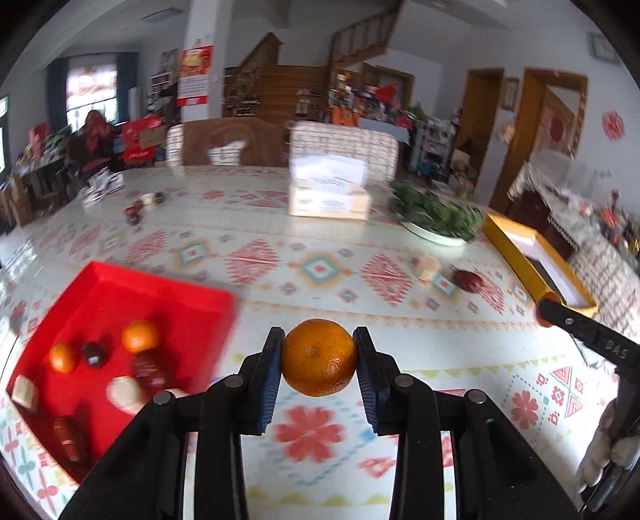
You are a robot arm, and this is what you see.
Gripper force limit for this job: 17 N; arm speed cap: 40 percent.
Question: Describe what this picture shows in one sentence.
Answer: A black gripper holds an orange fruit over a patterned tabletop with a red tray of small items, a dish of green leaves and a tissue box, in a home with a wooden staircase behind.

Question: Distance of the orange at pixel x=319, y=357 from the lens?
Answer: about 100 mm

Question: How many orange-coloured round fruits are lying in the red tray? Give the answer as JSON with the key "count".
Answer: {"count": 2}

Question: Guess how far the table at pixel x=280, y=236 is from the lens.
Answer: about 377 mm

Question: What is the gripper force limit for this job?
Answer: The gripper force limit is 17 N.

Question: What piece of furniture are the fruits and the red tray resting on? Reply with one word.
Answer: Table

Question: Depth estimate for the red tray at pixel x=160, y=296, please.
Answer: about 242 mm

